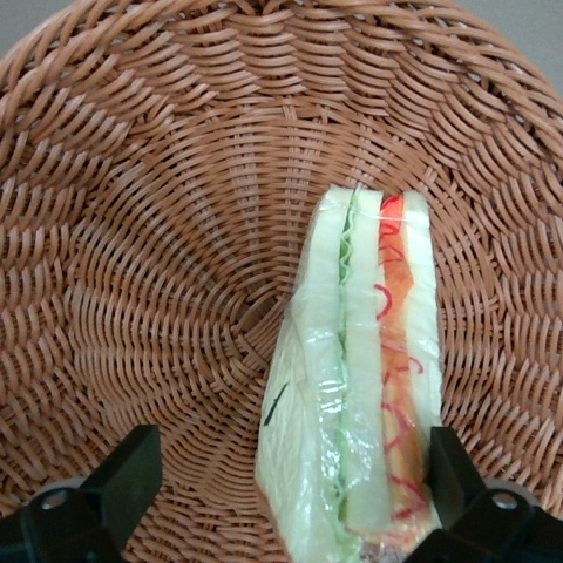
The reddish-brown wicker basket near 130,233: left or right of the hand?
left
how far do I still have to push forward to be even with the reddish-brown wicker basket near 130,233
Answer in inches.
~2.7 in
